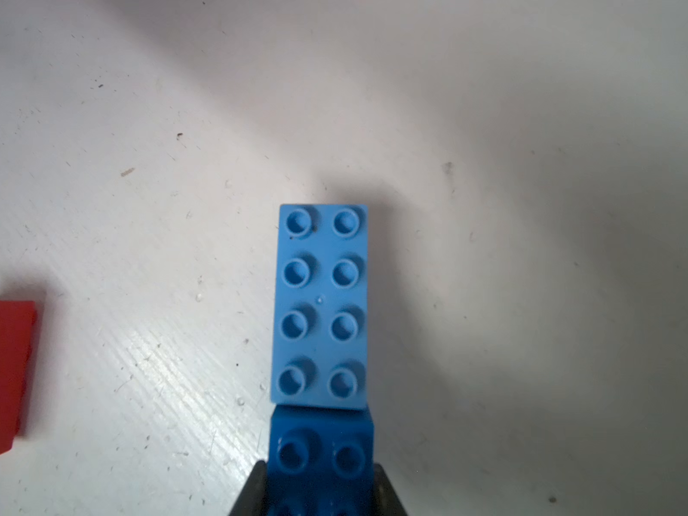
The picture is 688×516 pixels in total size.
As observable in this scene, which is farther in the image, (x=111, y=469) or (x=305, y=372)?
(x=111, y=469)

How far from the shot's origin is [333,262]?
0.293 feet

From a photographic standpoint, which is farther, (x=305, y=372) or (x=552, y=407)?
(x=552, y=407)

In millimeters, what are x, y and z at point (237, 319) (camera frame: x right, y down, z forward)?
(-47, 25, 124)

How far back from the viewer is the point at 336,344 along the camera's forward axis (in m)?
0.09

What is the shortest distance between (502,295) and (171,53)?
6.81 inches

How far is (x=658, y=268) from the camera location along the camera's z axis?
0.409 ft

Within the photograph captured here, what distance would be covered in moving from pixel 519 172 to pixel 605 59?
52 mm

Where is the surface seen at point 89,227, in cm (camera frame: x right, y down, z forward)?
(-11.7, -1.3, 12.3)

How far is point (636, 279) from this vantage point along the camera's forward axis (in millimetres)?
125

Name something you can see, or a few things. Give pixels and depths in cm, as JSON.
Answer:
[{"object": "dark blue brick", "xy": [322, 440], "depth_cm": 7.8}, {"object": "light blue brick", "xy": [320, 308], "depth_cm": 8.7}]

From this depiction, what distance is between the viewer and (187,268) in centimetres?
12.3

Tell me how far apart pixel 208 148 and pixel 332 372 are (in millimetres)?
103

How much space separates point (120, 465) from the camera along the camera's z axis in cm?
12.4

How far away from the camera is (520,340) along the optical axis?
12.5cm

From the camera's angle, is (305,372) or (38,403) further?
(38,403)

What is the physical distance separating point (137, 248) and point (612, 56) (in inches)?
8.33

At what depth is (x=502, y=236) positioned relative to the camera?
0.12 metres
